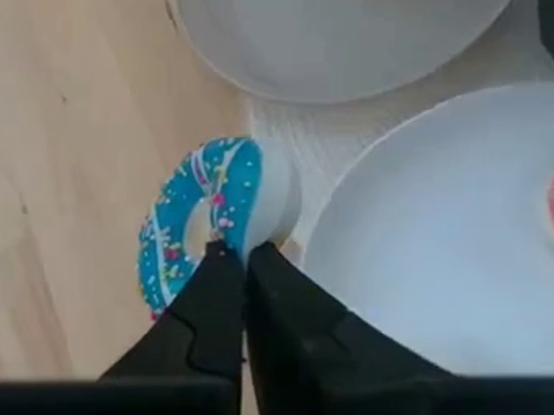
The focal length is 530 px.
What distance separates pixel (479,93) from the camera in centimeters? Roughly is fine. It's about 24 cm away.
Who's farther from the camera here, the blue-iced donut at (203,223) or the white plate at (461,281)? That's the white plate.
Measured from the camera, is pixel (237,144) farther than pixel (162,40)? Write 1 for yes and 0 for no. 0
